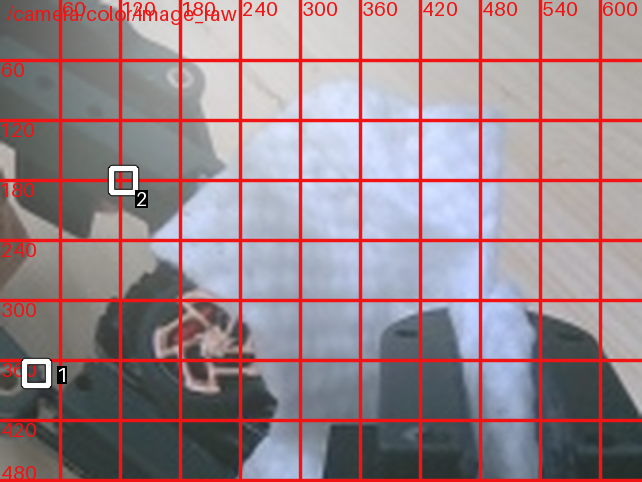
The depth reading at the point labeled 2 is 0.17 metres.
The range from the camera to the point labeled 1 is 0.14 metres.
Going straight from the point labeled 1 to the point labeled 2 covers 0.05 metres.
